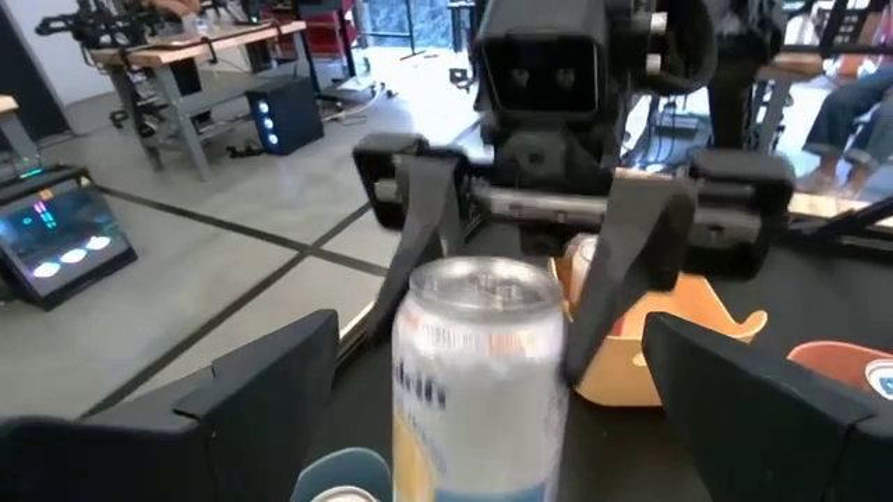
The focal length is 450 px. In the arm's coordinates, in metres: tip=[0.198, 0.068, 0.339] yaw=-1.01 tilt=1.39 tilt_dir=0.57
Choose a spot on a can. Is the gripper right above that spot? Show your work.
Can: at (479, 322)
Going straight down, the gripper lands at: (493, 427)
Gap right in the image: about -0.002 m
Gap up in the image: about 0.015 m
Image right, in the arm's axes = (cos(yaw), sin(yaw)) = (cos(-1.01), sin(-1.01)) = (0.532, -0.847)
Image up, in the arm's axes = (-sin(yaw), cos(yaw)) = (0.847, 0.532)
Move = gap right * image right + gap up * image up = -0.002 * (0.532, -0.847) + 0.015 * (0.847, 0.532) = (0.012, 0.010) m
Target = tip + move = (0.198, 0.068) + (0.012, 0.010) = (0.210, 0.078) m
Distance to move = sqrt(0.012^2 + 0.010^2) = 0.016 m
Lined up (within 0.02 m)? 0.016 < 0.02, so yes
